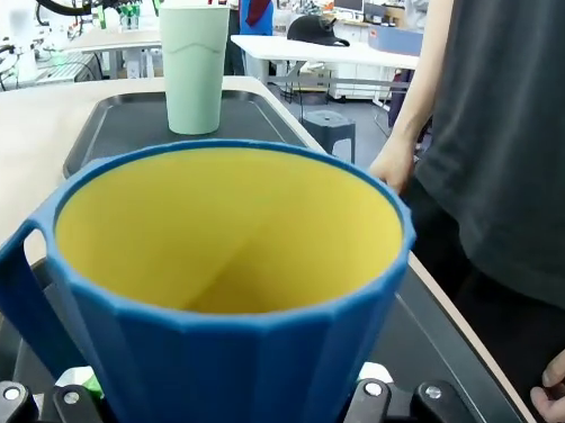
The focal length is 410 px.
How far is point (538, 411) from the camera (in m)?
0.273
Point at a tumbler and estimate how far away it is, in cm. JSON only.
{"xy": [193, 69], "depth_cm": 46.3}
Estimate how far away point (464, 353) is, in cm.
20.1
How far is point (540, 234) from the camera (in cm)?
27.9
